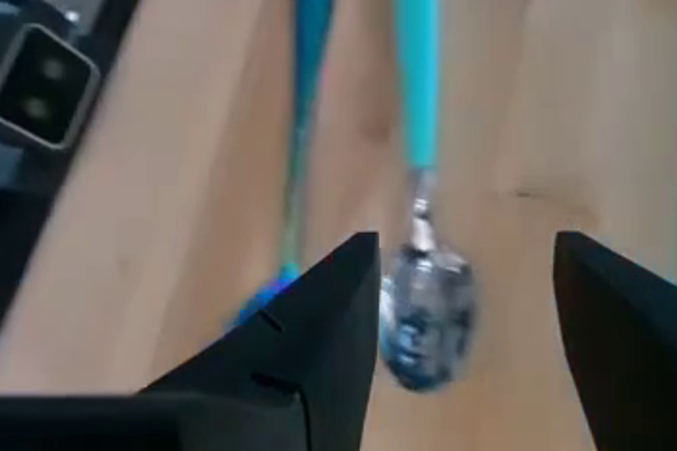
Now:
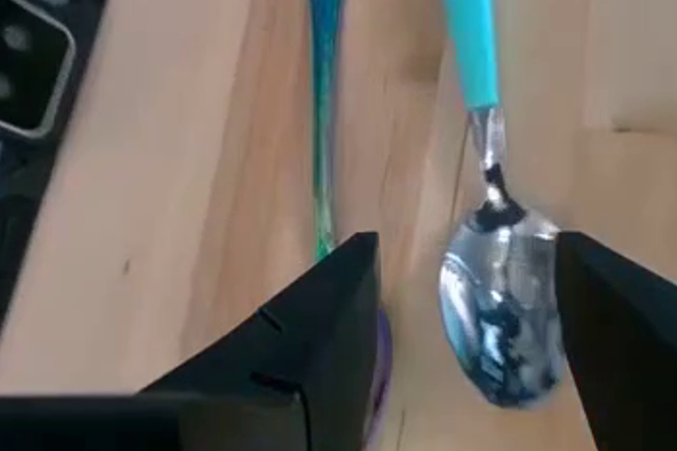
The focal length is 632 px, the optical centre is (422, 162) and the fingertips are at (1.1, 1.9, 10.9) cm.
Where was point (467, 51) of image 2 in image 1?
[414, 119]
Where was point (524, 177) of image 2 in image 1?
[445, 223]
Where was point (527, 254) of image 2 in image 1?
[439, 280]
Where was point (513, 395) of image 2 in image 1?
[417, 382]
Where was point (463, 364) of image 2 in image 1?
[385, 357]
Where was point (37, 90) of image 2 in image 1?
[64, 111]
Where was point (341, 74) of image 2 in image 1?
[316, 122]
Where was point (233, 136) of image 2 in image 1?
[221, 165]
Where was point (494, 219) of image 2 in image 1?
[418, 253]
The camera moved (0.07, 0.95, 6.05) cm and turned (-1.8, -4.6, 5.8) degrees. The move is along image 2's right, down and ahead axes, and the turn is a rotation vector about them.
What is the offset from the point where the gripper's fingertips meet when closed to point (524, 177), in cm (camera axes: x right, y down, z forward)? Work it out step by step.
Same point in image 1: (445, 223)
Lens distortion: small
Corrected for the turn = (445, 223) rotated by (1.8, 4.6, -5.8) degrees = (501, 198)
Disparity in x = 501 − 524 = -23 px
Pixels from centre = 501 − 422 = 79 px
Depth = (focal length × move right − pixels from centre × move ahead) ÷ disparity = (632 × 0.07 − 79 × 6.05) ÷ (-23) = (44.24 − 477.95) ÷ (-23) = -433.71 ÷ (-23) = 18.9 cm
Right of the camera = (x − centre x) × depth ÷ focal length = (524 − 422) × 18.9 ÷ 632 = 3.1 cm
Down from the camera = (y − centre y) × depth ÷ focal length = (177 − 162) × 18.9 ÷ 632 = 0.4 cm
From the fingertips = (right, down, depth) − fingertips = (3.1, 0.4, 18.9) − (1.1, 1.9, 10.9) = (2.0, -1.5, 8.0) cm
If I closed now, would that point be between the fingertips? no
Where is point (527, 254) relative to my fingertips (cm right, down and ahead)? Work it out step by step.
Same point in image 1: (439, 280)
Lens distortion: small
Corrected for the turn = (439, 280) rotated by (1.8, 4.6, -5.8) degrees = (501, 255)
Disparity in x = 501 − 527 = -26 px
Pixels from centre = 501 − 422 = 79 px
Depth = (focal length × move right − pixels from centre × move ahead) ÷ disparity = (632 × 0.07 − 79 × 6.05) ÷ (-26) = (44.24 − 477.95) ÷ (-26) = -433.71 ÷ (-26) = 16.7 cm
Right of the camera = (x − centre x) × depth ÷ focal length = (527 − 422) × 16.7 ÷ 632 = 2.8 cm
Down from the camera = (y − centre y) × depth ÷ focal length = (254 − 162) × 16.7 ÷ 632 = 2.4 cm
From the fingertips = (right, down, depth) − fingertips = (2.8, 2.4, 16.7) − (1.1, 1.9, 10.9) = (1.7, 0.5, 5.8) cm
If I closed now, would that point be between the fingertips? no
